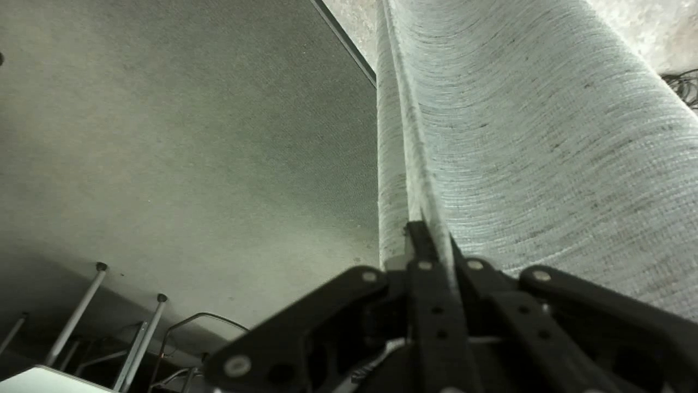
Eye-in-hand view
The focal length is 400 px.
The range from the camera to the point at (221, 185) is 2.1 meters.
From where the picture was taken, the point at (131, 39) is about 1.6 meters away.
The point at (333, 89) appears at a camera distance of 1.7 meters.
